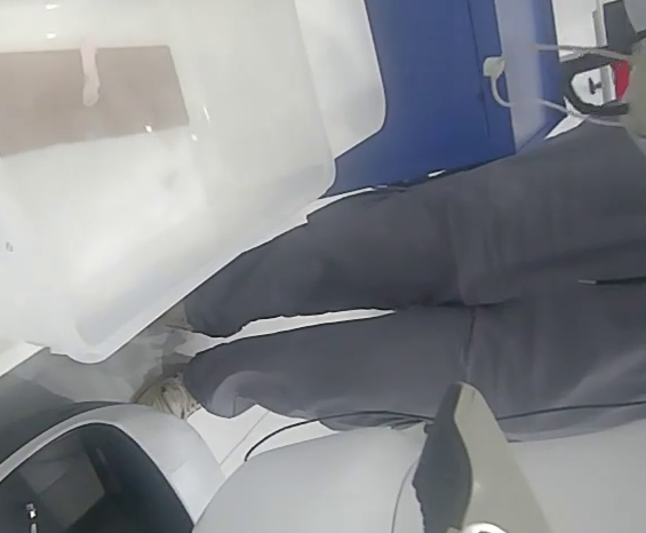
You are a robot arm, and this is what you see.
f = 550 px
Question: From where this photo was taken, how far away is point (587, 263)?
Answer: 30.2 inches

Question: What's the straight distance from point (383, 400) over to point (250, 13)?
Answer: 25.1 inches

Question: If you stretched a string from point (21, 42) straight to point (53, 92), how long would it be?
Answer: 1.3 inches

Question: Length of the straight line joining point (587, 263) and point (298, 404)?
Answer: 19.3 inches

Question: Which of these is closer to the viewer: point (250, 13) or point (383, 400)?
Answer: point (250, 13)

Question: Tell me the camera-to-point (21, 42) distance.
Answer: 13.1 inches

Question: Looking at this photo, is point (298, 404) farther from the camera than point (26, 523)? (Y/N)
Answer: Y

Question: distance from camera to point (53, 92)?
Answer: 13.8 inches

